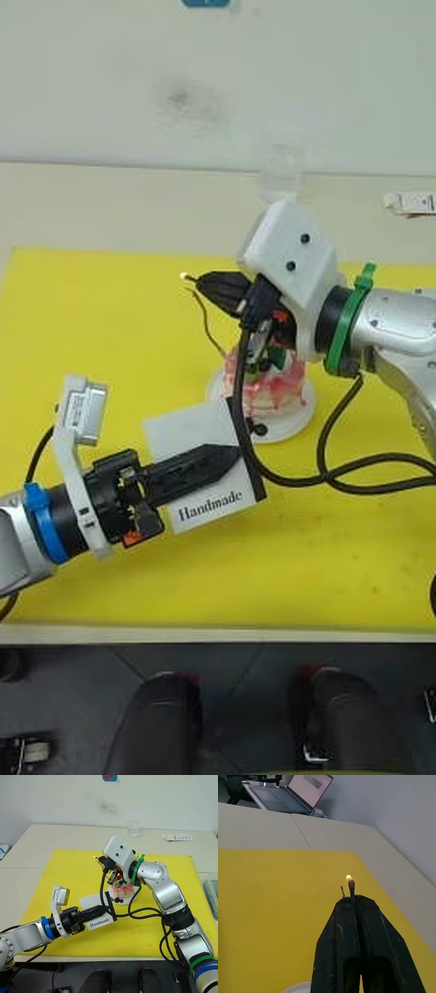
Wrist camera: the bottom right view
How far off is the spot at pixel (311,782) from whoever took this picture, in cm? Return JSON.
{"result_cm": 102.4}

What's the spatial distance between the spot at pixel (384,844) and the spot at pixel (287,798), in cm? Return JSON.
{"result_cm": 69.5}

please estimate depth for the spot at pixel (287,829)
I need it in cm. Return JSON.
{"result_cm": 49.5}

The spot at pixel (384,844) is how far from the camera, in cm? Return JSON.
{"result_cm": 67.0}

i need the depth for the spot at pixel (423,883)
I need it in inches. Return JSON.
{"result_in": 21.4}

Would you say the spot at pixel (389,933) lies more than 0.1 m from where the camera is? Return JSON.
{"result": false}

